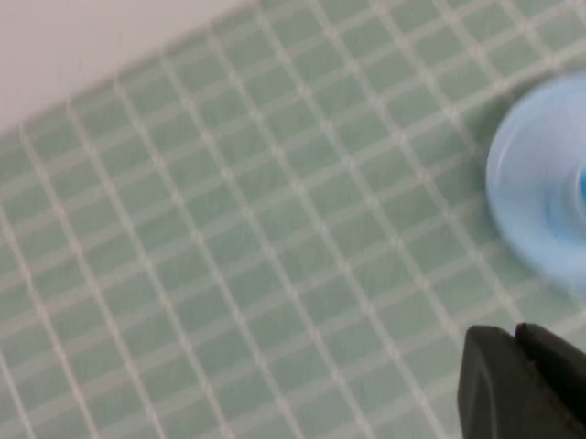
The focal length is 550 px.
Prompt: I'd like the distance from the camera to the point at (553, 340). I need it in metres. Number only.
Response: 0.104

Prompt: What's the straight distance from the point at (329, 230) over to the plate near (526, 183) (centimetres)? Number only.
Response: 15.6

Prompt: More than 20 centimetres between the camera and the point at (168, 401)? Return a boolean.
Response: true

